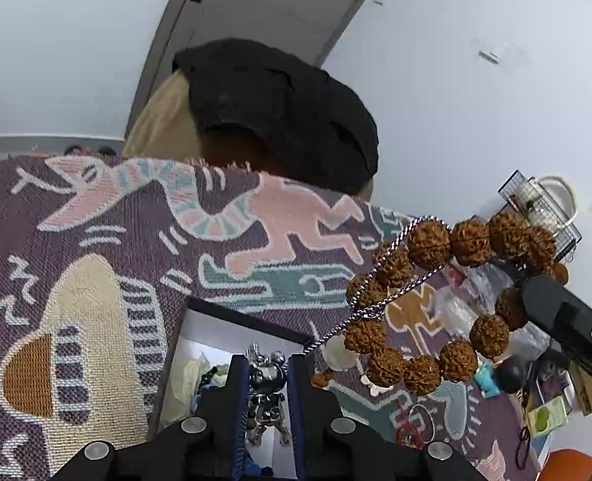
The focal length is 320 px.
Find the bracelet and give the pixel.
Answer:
[444,299]

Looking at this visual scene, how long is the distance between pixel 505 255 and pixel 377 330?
0.213ft

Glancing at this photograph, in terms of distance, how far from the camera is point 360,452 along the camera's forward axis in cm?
6.4

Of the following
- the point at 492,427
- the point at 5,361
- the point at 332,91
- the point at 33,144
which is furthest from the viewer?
the point at 33,144

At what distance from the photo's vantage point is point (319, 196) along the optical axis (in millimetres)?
475

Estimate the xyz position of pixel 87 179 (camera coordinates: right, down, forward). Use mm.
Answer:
(-224, -74, 291)

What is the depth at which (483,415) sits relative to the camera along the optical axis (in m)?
0.382

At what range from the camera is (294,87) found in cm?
59.0

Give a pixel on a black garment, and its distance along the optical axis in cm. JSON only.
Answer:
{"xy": [279, 103], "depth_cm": 57.4}

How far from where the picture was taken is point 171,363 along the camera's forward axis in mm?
179

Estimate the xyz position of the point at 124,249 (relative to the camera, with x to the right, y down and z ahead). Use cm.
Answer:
(-16.6, 0.5, 27.8)

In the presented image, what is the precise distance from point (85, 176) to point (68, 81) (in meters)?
1.332

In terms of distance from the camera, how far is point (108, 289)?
0.239 metres

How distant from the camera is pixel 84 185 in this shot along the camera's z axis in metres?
0.287

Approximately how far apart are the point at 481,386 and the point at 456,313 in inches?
5.23

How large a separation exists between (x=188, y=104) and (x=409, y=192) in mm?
939

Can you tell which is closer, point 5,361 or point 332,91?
point 5,361

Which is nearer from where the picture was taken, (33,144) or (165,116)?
(165,116)

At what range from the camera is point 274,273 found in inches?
14.19

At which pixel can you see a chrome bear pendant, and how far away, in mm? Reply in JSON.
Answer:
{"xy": [267, 378], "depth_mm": 118}
